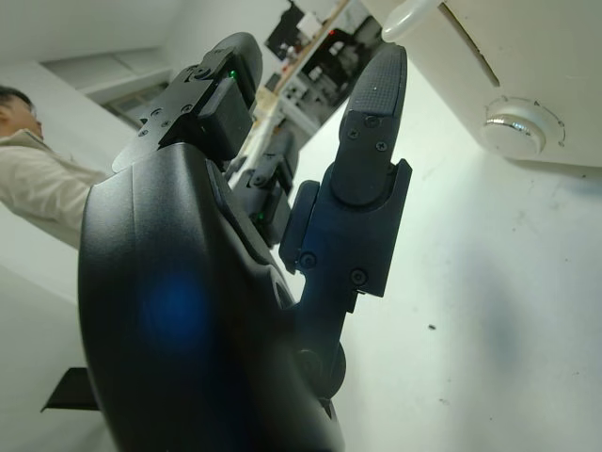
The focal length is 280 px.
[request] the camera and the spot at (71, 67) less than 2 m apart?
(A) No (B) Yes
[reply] (A)
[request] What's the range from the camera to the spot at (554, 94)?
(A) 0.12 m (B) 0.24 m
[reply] (A)
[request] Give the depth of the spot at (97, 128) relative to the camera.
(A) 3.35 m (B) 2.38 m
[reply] (B)
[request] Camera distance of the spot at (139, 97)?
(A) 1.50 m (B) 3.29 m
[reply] (B)
